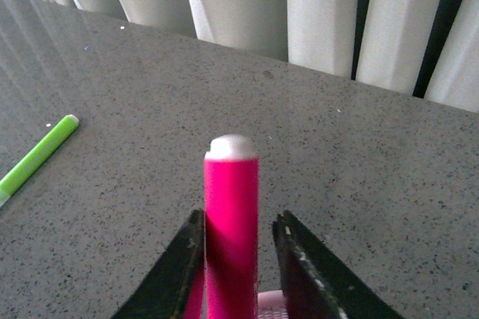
What's the left/right, up/down, in/out move that gets the jaws onto the pink pen located at (231, 164) (centimeters)? Format: JSON Positive means right and down and forward. -> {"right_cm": -0.1, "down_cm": -2.2, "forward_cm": -0.3}
